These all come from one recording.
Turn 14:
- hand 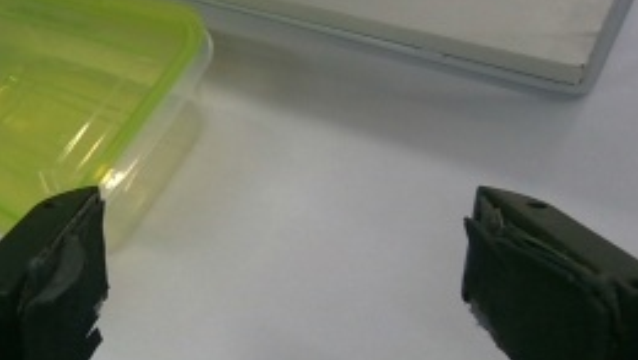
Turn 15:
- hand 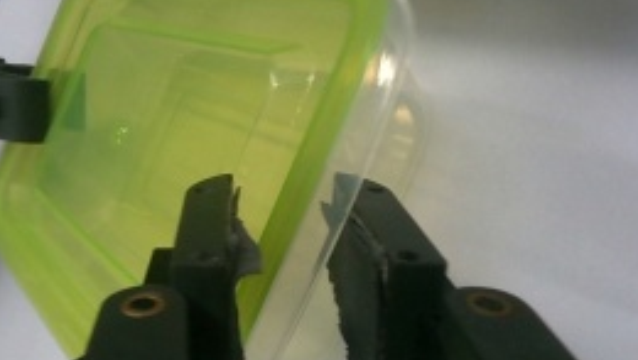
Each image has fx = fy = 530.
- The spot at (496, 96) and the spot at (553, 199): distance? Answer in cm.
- About 2.9 cm.
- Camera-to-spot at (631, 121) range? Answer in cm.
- I'd estimate 11.7 cm.
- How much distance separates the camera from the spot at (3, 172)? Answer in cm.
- 19.2 cm from the camera.
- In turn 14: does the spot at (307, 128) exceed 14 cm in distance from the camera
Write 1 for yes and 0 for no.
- 1
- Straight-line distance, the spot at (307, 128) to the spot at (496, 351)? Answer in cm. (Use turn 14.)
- roughly 11.0 cm
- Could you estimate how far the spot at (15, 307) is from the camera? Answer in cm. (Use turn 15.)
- The depth is 25.0 cm.
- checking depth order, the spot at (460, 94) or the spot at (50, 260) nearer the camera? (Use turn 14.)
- Going with the spot at (50, 260).
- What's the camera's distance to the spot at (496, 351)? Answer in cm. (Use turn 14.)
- Its depth is about 17.3 cm.
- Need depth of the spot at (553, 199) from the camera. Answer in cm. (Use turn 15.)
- That's 12.1 cm.
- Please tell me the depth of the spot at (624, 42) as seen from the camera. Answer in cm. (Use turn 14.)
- That's 22.9 cm.
